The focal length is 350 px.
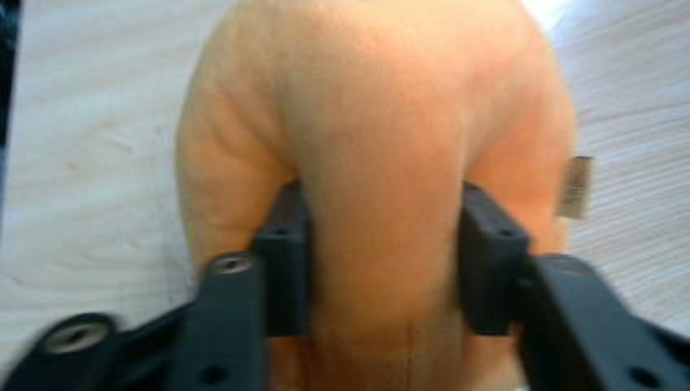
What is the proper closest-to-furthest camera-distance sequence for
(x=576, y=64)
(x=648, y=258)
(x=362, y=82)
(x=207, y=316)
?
(x=207, y=316), (x=362, y=82), (x=648, y=258), (x=576, y=64)

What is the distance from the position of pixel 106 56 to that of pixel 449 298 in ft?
0.753

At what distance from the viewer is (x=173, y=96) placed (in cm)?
18.9

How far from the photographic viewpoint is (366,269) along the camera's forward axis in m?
0.084

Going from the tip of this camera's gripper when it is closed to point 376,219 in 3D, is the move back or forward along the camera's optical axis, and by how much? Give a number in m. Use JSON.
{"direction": "back", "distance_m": 0.029}

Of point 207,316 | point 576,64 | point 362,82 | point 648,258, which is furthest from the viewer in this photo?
point 576,64

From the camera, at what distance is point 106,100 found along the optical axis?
0.192 metres

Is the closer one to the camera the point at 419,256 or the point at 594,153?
the point at 419,256

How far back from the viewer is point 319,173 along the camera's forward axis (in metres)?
0.086

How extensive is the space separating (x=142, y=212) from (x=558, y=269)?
0.166 metres

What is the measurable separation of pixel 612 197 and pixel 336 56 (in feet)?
0.468

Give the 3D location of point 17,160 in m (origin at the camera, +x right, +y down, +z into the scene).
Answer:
(-0.168, -0.018, 0.180)

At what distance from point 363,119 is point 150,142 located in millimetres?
142

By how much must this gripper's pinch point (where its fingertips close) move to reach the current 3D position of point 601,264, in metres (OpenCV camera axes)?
(0.094, 0.022, 0.030)

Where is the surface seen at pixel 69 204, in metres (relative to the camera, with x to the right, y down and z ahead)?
(-0.132, 0.005, 0.168)

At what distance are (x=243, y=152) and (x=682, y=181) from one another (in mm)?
185

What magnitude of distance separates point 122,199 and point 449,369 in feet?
0.524

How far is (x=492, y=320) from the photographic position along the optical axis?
0.078m

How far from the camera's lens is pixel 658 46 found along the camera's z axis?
0.182 m

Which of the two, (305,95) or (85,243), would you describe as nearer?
(305,95)

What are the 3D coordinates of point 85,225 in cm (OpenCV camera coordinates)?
(-12.1, 1.4, 16.3)

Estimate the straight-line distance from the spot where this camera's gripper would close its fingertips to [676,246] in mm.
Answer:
130

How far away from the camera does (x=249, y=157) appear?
0.099m

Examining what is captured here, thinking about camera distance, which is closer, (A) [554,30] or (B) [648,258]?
(B) [648,258]

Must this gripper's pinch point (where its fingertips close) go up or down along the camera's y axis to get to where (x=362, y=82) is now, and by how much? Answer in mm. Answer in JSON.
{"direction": "up", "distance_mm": 33}

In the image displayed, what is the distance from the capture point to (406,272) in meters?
0.084

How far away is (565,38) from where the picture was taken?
0.188 m
